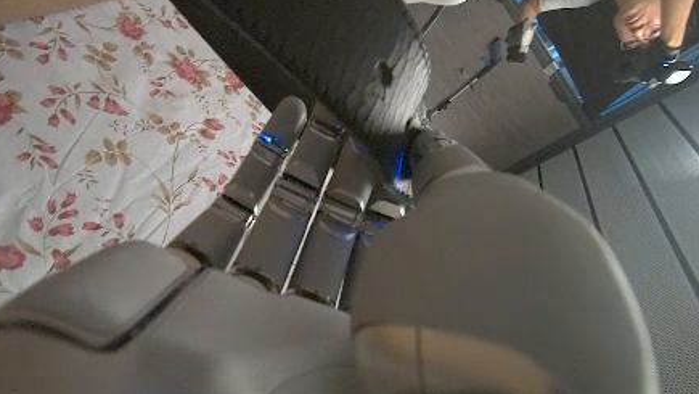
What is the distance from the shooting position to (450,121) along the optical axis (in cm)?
228.3

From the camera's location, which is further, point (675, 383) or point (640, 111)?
point (640, 111)

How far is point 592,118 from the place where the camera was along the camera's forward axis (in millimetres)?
2137

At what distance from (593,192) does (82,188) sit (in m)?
1.937

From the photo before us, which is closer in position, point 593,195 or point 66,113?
point 66,113

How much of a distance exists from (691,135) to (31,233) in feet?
7.070

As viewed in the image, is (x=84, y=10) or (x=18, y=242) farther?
(x=84, y=10)

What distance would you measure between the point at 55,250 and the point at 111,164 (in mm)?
155

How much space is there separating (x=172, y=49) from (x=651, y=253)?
63.64 inches

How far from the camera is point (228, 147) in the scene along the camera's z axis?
0.721 metres

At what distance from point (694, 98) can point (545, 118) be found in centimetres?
62.6

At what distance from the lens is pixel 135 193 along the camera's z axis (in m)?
0.553

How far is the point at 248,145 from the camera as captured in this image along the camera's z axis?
75.7 centimetres

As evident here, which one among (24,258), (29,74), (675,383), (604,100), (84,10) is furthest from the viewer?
(604,100)

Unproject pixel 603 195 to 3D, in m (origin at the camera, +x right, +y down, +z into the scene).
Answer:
(1.113, -0.002, 1.674)

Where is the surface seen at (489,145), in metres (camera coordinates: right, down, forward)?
(0.865, -0.293, 2.334)

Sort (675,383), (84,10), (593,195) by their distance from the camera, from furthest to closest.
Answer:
1. (593,195)
2. (675,383)
3. (84,10)

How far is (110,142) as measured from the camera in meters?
0.560

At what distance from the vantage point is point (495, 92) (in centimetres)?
218.7

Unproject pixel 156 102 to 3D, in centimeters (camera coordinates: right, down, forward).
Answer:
(-36.4, -16.4, 65.2)

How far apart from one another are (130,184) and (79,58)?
8.83 inches

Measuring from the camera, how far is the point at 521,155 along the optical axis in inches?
92.12

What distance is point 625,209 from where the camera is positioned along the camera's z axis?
1536mm
